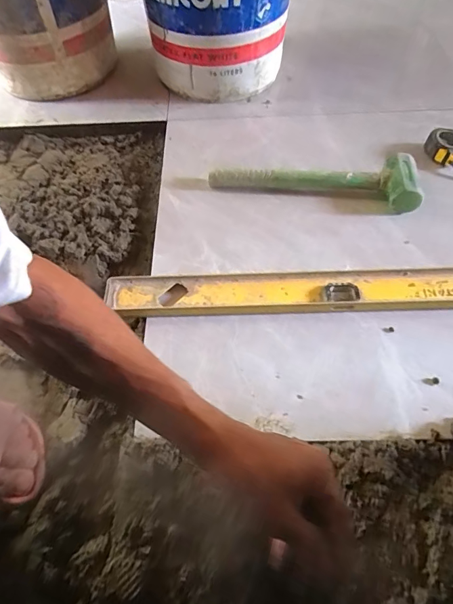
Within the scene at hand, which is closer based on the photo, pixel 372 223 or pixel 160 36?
pixel 372 223

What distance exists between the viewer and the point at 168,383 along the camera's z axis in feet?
1.028

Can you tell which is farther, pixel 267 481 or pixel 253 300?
pixel 253 300

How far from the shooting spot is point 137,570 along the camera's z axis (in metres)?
0.358

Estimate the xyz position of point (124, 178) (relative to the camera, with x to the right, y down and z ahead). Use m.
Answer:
(-0.188, -0.230, 0.731)

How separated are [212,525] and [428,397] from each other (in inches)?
10.72

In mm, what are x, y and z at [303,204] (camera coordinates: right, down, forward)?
(122, -158, 643)

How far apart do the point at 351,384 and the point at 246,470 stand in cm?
23.0

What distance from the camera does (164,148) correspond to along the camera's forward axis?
2.424ft

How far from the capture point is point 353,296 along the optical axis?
1.714ft

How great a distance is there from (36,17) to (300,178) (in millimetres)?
553

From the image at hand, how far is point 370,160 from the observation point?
2.318ft

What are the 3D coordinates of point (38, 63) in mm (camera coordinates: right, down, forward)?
(-361, -456, 740)

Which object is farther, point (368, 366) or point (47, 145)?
point (47, 145)

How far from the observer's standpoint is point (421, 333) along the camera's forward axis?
1.666 ft

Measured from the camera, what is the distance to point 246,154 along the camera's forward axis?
75.8 centimetres

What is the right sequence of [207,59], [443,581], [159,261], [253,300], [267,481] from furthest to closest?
[207,59]
[159,261]
[253,300]
[443,581]
[267,481]

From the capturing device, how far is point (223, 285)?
0.540 metres

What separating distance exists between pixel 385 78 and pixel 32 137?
809 millimetres

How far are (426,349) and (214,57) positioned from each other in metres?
0.603

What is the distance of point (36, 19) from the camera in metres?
0.685

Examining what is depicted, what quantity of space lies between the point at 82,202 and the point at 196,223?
0.208 m

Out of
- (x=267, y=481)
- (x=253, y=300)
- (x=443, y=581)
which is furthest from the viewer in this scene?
(x=253, y=300)
